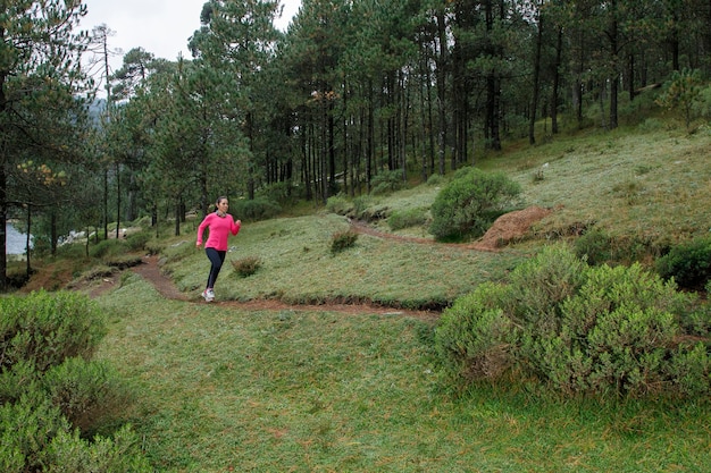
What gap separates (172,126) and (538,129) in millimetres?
27866

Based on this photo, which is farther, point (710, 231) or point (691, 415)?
point (710, 231)

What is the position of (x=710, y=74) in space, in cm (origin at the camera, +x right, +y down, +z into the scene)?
(2145, -982, 2589)

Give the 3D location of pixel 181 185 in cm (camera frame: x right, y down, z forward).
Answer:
(-813, -238, 1997)

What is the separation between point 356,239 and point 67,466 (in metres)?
9.20

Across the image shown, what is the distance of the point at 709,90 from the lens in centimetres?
1709

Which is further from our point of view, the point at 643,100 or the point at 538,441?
the point at 643,100

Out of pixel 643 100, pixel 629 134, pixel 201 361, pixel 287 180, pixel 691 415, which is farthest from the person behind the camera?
pixel 287 180

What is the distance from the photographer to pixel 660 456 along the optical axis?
9.62 feet

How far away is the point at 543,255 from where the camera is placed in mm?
4609

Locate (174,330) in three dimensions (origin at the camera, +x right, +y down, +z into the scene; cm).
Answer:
(-314, 163, 743)

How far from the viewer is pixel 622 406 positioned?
3.43 metres

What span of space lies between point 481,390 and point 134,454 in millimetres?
3035

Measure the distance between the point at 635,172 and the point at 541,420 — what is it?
9.86 meters

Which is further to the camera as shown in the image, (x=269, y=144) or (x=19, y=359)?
(x=269, y=144)

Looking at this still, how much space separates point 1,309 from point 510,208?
1078 cm

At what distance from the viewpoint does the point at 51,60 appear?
48.8 feet

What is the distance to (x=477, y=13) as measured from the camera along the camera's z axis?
31078mm

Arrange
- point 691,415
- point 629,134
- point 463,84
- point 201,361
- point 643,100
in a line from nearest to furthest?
point 691,415 < point 201,361 < point 629,134 < point 643,100 < point 463,84

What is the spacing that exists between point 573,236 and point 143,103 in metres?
24.9

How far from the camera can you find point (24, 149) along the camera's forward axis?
634 inches

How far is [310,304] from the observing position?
314 inches

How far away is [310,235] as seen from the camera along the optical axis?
50.5ft
